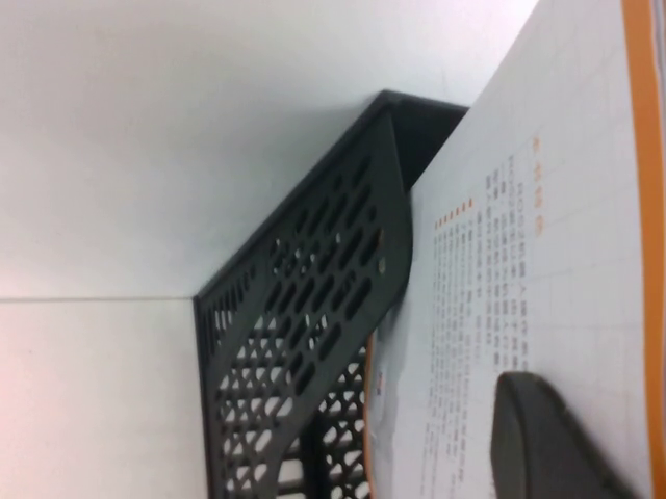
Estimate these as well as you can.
Which one's nearer, point (128, 36) or point (423, 106)?
A) point (423, 106) B) point (128, 36)
B
Find the depth of point (325, 195).
A) 598 millimetres B) 327 millimetres C) 179 millimetres
B
How far off is point (242, 389) from whoever took this picture?
A) 414 millimetres B) 139 millimetres C) 240 millimetres
A
Judge whether point (285, 385) lies more than 100 millimetres away from the camera.
A) Yes B) No
A
how far away is point (325, 195) from point (111, 343)
A) 1775 millimetres B) 241 millimetres C) 912 millimetres D) 469 millimetres
B
